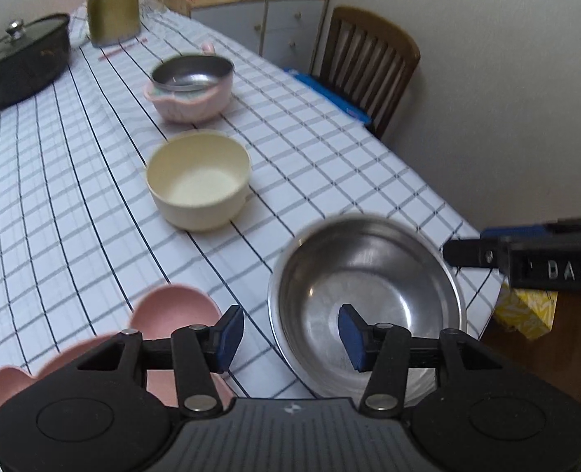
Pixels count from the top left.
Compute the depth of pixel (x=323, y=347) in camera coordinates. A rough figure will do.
Maybe 27cm.
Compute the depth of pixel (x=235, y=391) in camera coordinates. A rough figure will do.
Maybe 24cm.
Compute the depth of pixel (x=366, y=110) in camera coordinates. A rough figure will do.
Maybe 106cm.
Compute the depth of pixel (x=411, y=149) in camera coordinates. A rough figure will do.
Maybe 108cm.
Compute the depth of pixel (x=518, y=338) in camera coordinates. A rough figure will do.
Maybe 85cm.
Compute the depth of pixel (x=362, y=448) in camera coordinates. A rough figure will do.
Maybe 5cm.
